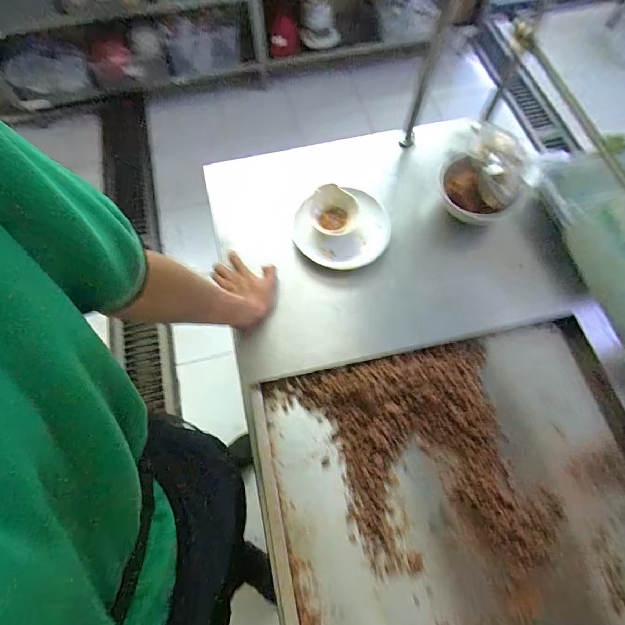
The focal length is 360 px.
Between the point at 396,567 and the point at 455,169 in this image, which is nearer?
the point at 396,567

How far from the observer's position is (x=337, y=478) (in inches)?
23.33

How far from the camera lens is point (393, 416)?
0.611 metres

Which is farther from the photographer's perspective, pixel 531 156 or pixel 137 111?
pixel 137 111

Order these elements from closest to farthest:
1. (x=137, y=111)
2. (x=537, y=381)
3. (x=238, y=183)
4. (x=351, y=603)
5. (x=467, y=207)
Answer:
1. (x=351, y=603)
2. (x=537, y=381)
3. (x=467, y=207)
4. (x=238, y=183)
5. (x=137, y=111)

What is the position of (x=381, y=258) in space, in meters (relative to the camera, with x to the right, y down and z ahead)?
(0.141, -0.111, 0.739)

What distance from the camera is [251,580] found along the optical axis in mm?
1223

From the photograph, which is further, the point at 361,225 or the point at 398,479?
the point at 361,225

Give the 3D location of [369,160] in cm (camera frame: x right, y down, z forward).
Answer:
(15.0, -40.2, 95.7)

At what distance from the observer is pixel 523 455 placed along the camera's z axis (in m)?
0.614

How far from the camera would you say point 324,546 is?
0.559 metres

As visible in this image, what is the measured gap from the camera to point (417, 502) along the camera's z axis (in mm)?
589

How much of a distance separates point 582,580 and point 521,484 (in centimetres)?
14.7

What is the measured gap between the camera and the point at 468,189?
76.0 cm

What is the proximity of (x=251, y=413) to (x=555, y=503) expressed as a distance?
20.37 inches

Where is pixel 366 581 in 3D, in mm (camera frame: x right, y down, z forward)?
(79, 397, 536)

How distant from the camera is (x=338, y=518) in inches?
22.58

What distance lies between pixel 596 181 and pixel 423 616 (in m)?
1.025

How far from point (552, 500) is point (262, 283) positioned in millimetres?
611

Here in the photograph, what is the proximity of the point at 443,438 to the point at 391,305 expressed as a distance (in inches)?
10.31

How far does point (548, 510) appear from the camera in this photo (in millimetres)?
582

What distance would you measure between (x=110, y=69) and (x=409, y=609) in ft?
7.318

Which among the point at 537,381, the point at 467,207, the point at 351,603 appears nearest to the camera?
the point at 351,603
